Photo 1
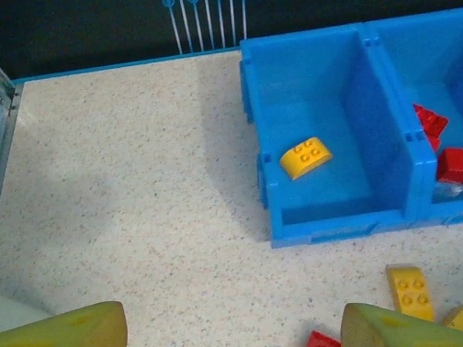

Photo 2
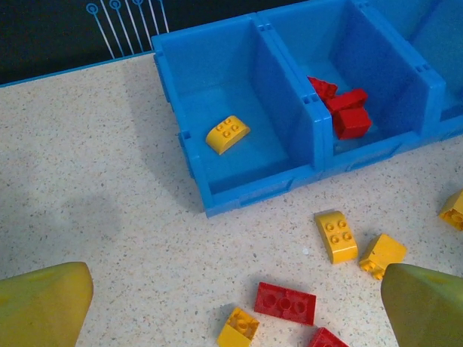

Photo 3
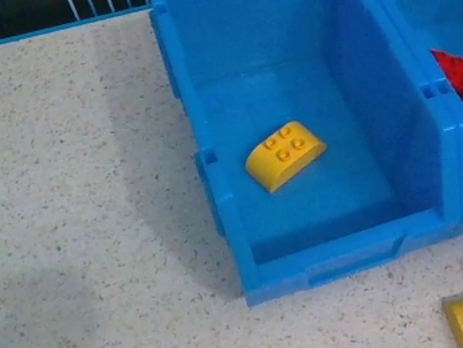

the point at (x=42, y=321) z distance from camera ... 38.9 cm
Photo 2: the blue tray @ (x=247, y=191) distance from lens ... 34.3 cm
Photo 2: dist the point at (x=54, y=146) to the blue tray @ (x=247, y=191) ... 31.4 cm
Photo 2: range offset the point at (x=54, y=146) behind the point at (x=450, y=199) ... 6.3 cm
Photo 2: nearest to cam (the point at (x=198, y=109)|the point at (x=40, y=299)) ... the point at (x=40, y=299)
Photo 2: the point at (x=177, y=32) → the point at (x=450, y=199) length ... 42.6 cm
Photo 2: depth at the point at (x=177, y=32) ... 39.7 cm
